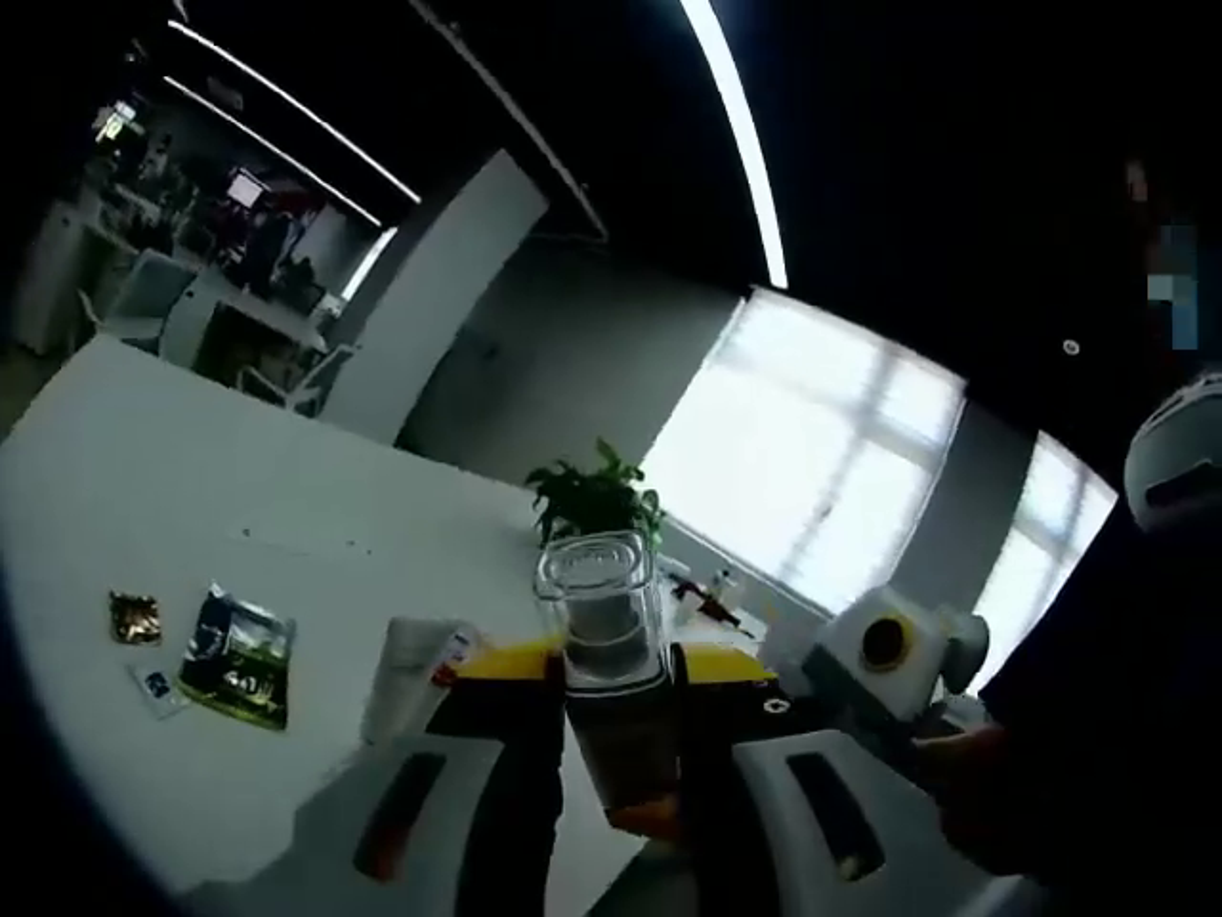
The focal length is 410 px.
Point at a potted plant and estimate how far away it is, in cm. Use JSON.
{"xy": [596, 501], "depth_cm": 107.6}
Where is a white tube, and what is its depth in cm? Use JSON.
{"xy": [459, 648], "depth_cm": 28.8}
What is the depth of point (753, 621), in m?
1.697
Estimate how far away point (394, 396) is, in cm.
275.4
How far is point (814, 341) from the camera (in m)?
2.493
